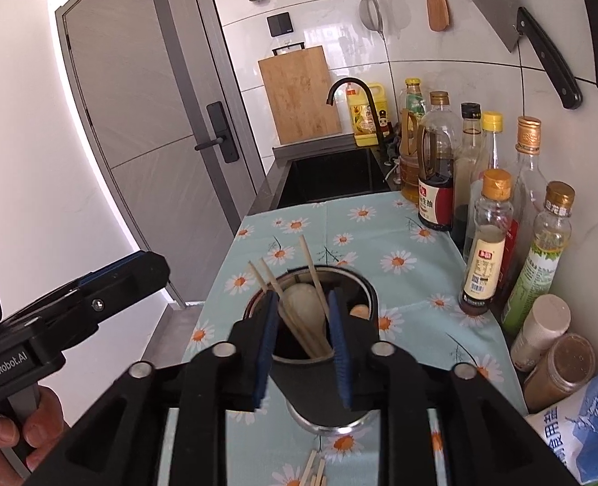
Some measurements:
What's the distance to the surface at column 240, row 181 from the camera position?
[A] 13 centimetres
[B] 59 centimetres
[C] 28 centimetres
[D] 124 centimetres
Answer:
[D]
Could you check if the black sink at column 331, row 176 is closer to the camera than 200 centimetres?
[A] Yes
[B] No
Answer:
[A]
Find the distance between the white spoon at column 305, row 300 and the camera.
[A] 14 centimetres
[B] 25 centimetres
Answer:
[B]
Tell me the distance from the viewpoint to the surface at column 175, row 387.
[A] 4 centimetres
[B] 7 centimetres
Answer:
[B]
